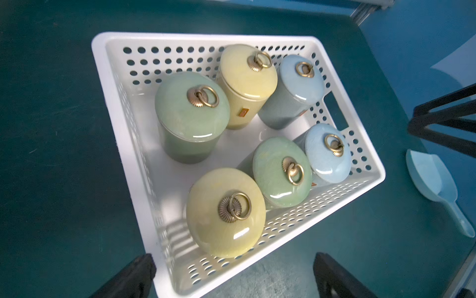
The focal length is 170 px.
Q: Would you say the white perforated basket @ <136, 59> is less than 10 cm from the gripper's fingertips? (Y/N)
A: N
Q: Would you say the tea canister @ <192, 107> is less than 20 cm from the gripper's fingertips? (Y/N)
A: Y
